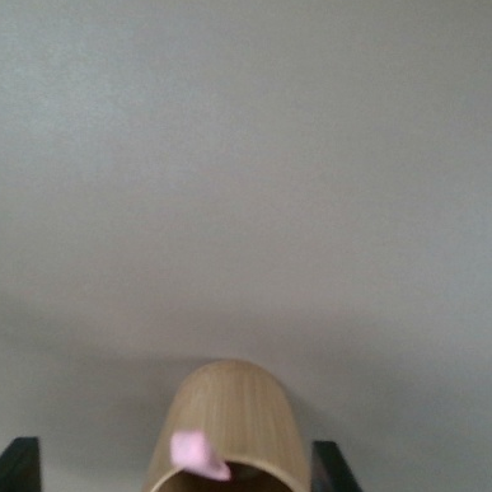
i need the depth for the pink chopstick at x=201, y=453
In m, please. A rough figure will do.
About 0.19 metres.
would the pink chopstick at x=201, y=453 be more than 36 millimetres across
No.
